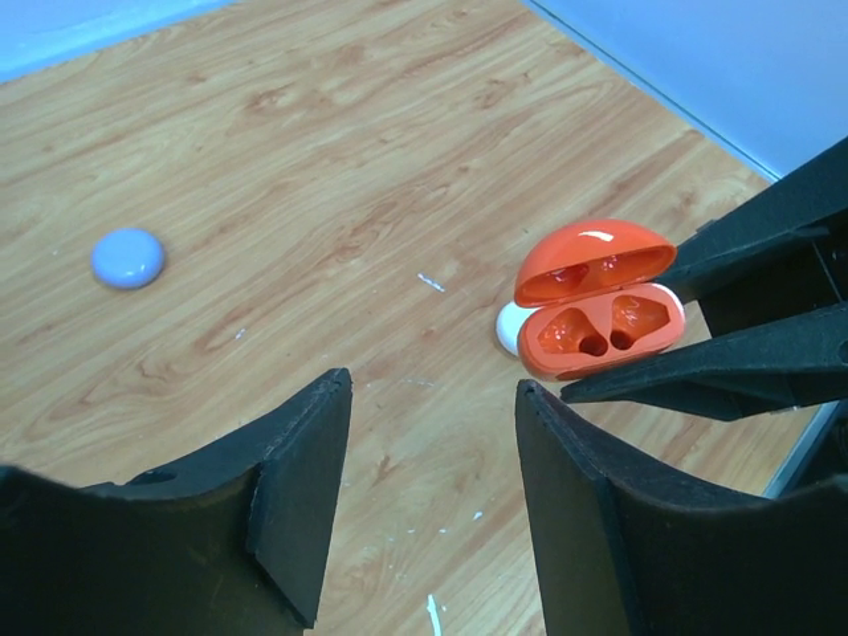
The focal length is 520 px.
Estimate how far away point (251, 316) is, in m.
0.40
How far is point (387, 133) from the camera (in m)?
0.51
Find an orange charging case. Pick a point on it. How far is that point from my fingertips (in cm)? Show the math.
Where the fingertips would meet: at (429, 387), depth: about 14.9 cm
Orange charging case: at (602, 318), depth: about 14.9 cm
Ahead = object depth - fingertip depth = 14.9 - 14.9 = 0.0 cm
Right of the fingertips: about 5.0 cm
Down from the fingertips: about -2.0 cm
Distance = sqrt(ahead^2 + right^2 + down^2) = sqrt(0.0^2 + 5.0^2 + (-2.0)^2) = 5.4 cm
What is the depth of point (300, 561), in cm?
9.8
